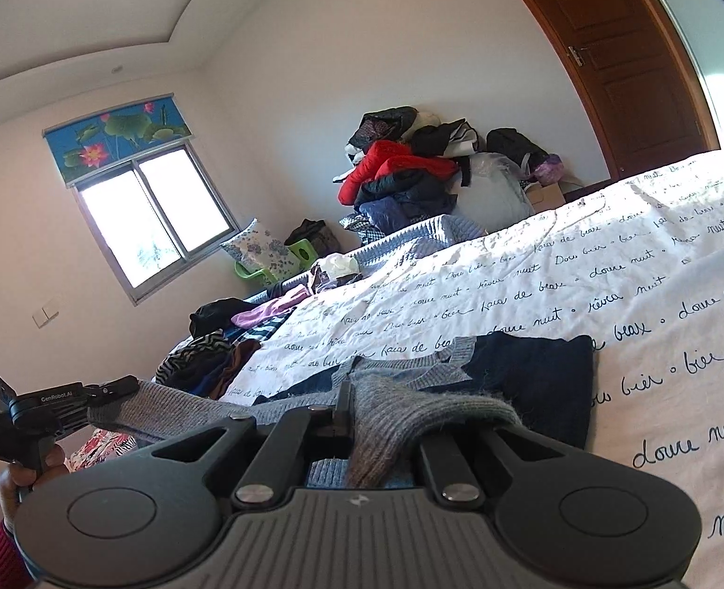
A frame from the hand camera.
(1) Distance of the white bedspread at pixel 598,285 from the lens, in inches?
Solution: 13.4 in
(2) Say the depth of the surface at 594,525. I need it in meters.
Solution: 0.039 m
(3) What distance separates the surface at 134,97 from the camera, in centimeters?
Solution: 216.4 cm
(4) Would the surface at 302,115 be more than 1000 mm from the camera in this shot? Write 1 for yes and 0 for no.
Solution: 1
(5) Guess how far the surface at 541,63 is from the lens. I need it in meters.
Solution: 1.711 m
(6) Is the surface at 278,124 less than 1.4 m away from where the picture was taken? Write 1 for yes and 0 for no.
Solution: 0
